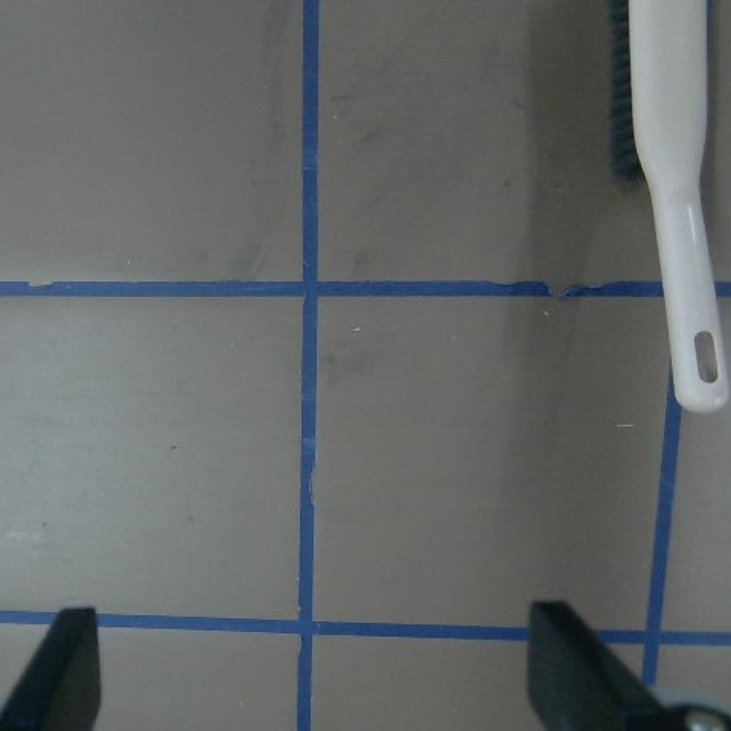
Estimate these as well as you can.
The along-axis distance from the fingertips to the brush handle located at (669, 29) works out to 23.5 centimetres.
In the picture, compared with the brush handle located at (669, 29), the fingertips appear lower.
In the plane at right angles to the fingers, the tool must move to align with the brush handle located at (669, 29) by 20.8 centimetres to the right and 21.8 centimetres up.
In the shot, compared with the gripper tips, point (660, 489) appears higher.
